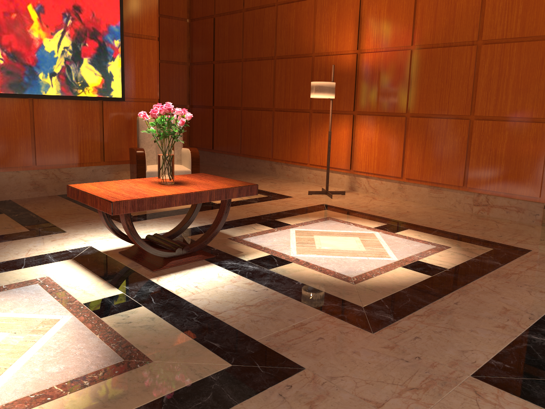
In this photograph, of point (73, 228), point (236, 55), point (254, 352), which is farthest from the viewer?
point (236, 55)

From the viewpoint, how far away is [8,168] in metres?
5.20

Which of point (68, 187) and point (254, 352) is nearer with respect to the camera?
point (254, 352)

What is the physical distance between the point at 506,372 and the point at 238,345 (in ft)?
3.96

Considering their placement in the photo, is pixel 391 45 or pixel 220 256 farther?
pixel 391 45

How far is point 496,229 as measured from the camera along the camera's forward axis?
4624 mm

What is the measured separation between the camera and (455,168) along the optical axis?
17.7ft

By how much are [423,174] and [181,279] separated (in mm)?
3667

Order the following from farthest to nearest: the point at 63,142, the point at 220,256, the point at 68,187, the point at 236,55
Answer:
the point at 236,55 → the point at 63,142 → the point at 220,256 → the point at 68,187

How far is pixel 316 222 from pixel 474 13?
287 centimetres

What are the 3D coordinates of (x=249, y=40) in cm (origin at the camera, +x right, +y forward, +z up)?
(-38, 777, 239)

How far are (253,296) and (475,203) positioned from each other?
351 cm

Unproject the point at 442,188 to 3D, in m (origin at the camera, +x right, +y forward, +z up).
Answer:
(2.01, 5.61, -0.03)

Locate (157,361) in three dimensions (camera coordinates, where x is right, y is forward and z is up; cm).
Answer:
(-51, 208, -78)

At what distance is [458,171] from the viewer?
538 cm

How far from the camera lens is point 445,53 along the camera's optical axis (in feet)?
17.6

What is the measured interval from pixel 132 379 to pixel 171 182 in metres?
1.73

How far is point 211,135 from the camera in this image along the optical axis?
8776 millimetres

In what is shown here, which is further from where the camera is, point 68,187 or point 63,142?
point 63,142

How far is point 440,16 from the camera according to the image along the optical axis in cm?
537

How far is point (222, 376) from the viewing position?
1.98 metres

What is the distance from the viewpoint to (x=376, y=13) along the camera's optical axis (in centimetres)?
598

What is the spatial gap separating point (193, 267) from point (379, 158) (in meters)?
3.57
